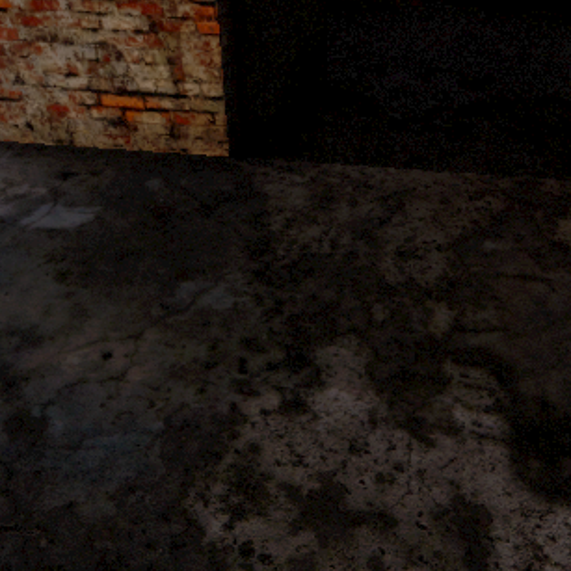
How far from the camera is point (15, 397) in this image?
89.4 inches

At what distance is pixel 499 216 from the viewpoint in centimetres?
338

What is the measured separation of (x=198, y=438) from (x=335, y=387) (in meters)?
0.54

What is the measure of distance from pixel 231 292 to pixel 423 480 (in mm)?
1292

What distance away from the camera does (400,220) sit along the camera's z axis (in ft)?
11.0

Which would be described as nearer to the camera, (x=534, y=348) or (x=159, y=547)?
(x=159, y=547)

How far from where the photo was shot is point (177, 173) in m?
3.96

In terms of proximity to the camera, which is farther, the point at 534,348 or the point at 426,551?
the point at 534,348

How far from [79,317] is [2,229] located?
1036mm

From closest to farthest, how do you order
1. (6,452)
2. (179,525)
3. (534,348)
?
(179,525) → (6,452) → (534,348)

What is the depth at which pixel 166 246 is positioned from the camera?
3173mm

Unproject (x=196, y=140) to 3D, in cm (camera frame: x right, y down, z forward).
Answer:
(-60, -99, 417)

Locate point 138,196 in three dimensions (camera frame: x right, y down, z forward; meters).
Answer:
(-0.88, -0.53, 3.69)

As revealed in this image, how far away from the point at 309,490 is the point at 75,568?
0.70 metres

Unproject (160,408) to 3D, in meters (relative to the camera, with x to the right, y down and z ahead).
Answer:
(-0.45, 0.45, 2.19)

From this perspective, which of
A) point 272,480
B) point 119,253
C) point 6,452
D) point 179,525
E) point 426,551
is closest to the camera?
point 426,551

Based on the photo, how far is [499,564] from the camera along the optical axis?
1.64 meters

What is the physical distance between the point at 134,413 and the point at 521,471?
135cm

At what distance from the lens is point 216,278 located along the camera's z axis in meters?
2.91

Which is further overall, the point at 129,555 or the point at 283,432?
the point at 283,432

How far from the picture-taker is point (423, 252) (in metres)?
3.07

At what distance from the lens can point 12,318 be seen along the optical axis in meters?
2.68

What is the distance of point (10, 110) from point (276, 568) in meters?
3.86
